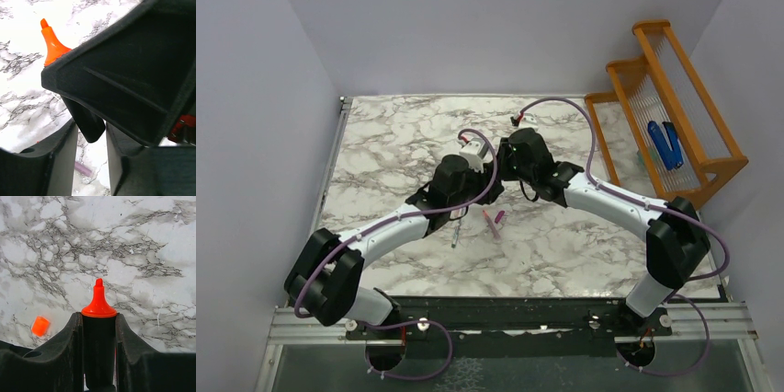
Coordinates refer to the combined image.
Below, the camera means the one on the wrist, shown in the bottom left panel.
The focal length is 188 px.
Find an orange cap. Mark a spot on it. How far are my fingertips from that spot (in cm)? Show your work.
Where the fingertips would meet: pixel (100, 319), depth ≈ 14.9 cm
Orange cap: pixel (39, 325), depth ≈ 35.5 cm
Ahead = object depth - fingertip depth = 35.5 - 14.9 = 20.6 cm
Right of the fingertips ≈ -12.4 cm
Down from the fingertips ≈ 3.9 cm
Straight-line distance = √(ahead² + right² + down²) = √(20.6² + (-12.4)² + 3.9²) = 24.4 cm
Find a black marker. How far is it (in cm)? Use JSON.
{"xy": [98, 303], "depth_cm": 13.6}
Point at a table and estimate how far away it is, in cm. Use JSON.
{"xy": [183, 250], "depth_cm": 28.5}
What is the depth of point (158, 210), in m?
0.305
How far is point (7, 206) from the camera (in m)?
0.440
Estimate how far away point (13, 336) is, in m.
0.391
